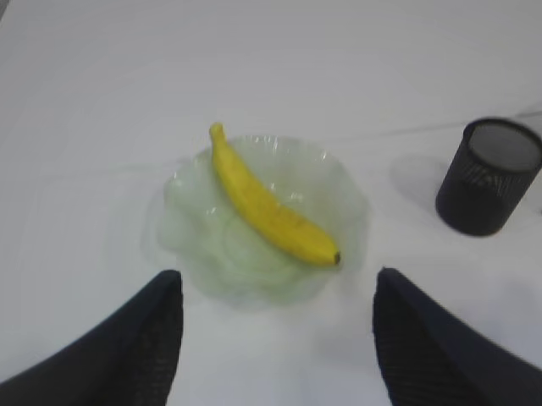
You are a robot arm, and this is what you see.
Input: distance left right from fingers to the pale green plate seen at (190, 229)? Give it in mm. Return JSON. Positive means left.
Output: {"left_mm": 92}
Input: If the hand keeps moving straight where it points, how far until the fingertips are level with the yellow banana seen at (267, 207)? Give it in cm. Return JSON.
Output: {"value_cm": 32.1}
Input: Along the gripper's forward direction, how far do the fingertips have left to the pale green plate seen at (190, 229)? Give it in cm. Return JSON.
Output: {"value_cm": 30.6}
